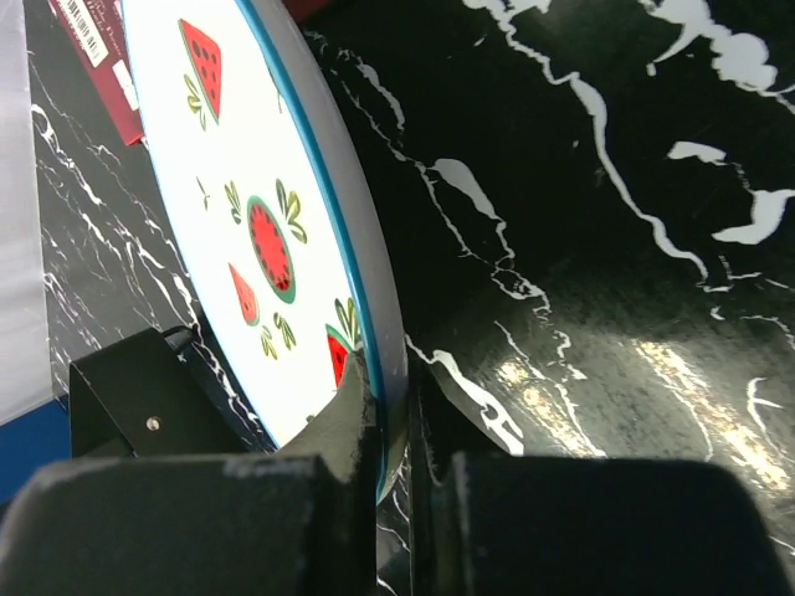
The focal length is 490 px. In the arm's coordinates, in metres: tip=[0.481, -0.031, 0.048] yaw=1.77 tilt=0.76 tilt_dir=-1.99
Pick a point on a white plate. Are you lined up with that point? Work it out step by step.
White plate: at (275, 220)
Where the gripper would land if it went straight down: (462, 319)
Gap right in the picture ~ -0.063 m
Gap up in the picture ~ 0.033 m
Picture right, in the arm's axes = (cos(yaw), sin(yaw)) = (cos(1.77), sin(1.77)) = (-0.198, 0.980)
Picture up, in the arm's axes = (-sin(yaw), cos(yaw)) = (-0.980, -0.198)
Move = gap right * picture right + gap up * picture up = -0.063 * (-0.198, 0.980) + 0.033 * (-0.980, -0.198) = (-0.020, -0.068) m
Goal = tip + move = (0.481, -0.031) + (-0.020, -0.068) = (0.461, -0.099) m
Length of the move = sqrt((-0.020)**2 + (-0.068)**2) = 0.071 m
Lined up (within 0.02 m)? 0.071 >= 0.02, so no
